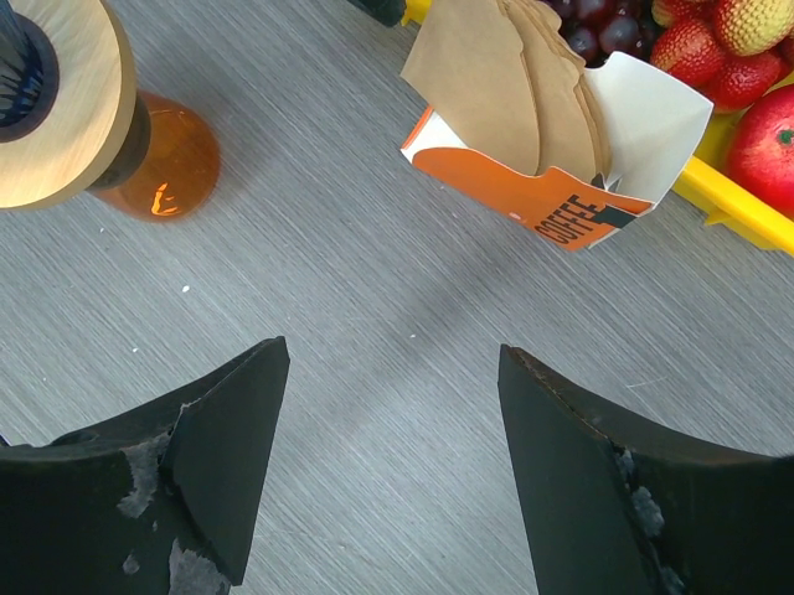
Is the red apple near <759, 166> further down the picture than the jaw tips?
no
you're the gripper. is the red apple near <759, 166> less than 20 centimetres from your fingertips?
no
